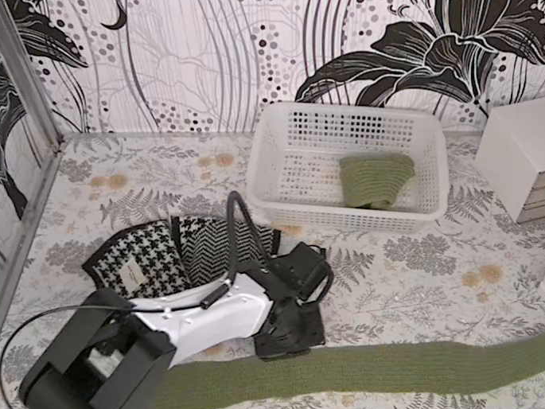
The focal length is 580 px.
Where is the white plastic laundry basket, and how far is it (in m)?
(311, 165), 1.178 m
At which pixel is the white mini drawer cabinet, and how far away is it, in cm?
(540, 156), 101.0 cm
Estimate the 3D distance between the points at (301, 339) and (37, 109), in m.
0.751
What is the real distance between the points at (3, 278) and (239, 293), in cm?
66.0
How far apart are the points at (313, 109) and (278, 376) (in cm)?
57.5
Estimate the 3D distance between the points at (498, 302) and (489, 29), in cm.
50.4
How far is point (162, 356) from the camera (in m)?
0.485
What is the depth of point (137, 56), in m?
1.118
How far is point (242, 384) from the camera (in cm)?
89.0
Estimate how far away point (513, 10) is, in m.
1.055
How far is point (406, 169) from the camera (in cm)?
108.3
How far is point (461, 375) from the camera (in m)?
0.888
